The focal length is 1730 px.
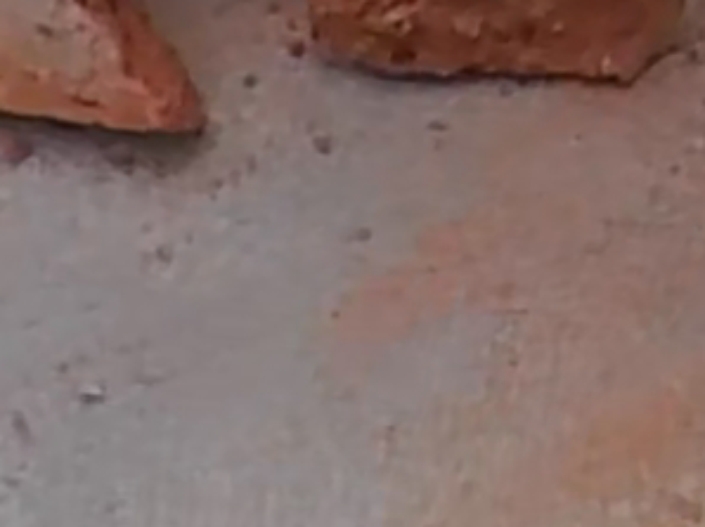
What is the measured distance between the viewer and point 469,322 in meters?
0.622

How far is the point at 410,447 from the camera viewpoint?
58.9cm

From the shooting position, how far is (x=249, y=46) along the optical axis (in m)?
0.710

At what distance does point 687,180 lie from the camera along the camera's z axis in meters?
0.661

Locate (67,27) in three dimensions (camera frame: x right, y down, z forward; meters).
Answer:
(-0.103, -0.085, 0.642)

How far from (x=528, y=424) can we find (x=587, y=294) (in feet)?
0.200

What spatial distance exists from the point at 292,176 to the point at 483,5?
9.7cm

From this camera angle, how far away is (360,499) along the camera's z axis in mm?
577

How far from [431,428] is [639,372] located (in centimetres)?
7.7

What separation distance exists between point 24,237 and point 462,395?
0.577 ft

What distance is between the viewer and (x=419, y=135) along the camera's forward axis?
0.680 meters

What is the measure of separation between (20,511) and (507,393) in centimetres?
17.0

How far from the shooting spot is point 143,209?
662 millimetres

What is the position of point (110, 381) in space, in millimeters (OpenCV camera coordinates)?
(-84, 41, 606)

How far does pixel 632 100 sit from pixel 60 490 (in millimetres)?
273

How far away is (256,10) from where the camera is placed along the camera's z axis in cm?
72.1

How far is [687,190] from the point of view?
2.161ft

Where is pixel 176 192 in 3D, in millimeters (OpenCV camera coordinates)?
(-67, -27, 668)
